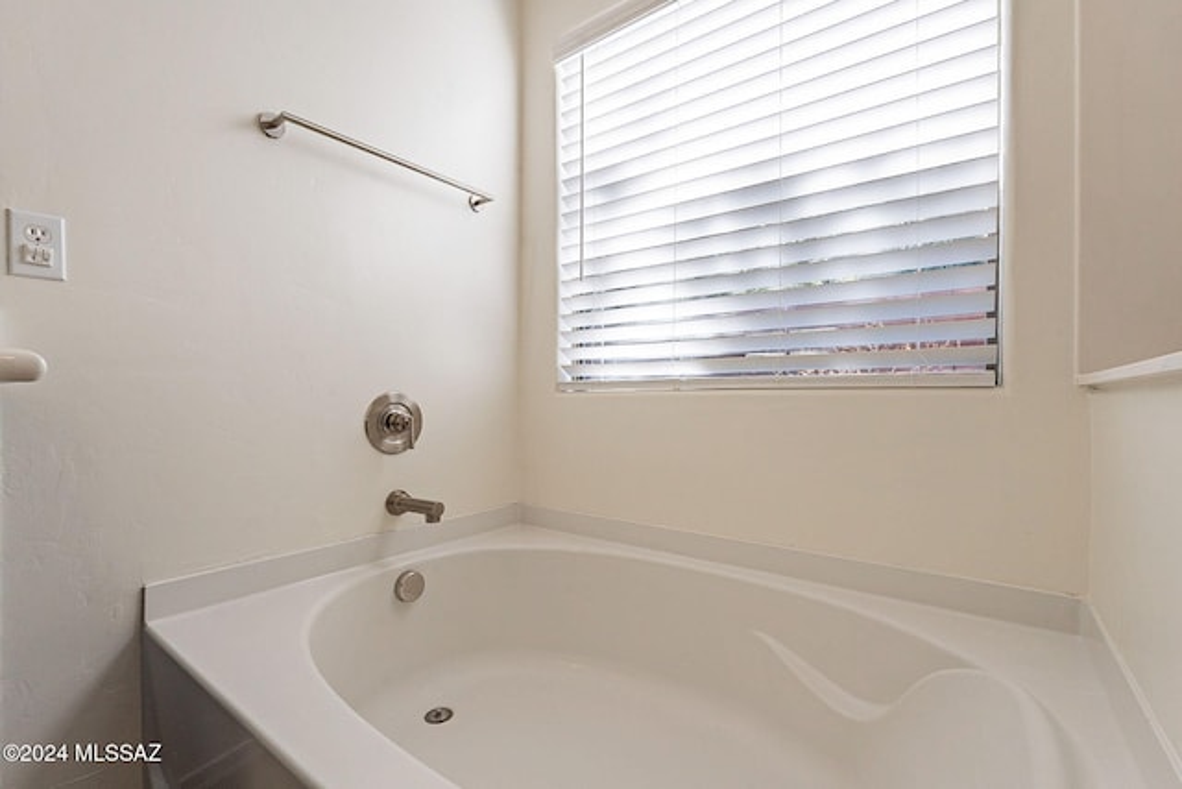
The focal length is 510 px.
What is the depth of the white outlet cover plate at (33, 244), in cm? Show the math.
Endpoints: (35, 212), (35, 279)
True span ≈ 10.4 cm
Span in the image = 279 - 212 = 67 px
Distance from the camera = focal length × true span / span in the image = 510 × 10.4 / 67 = 79.2 cm
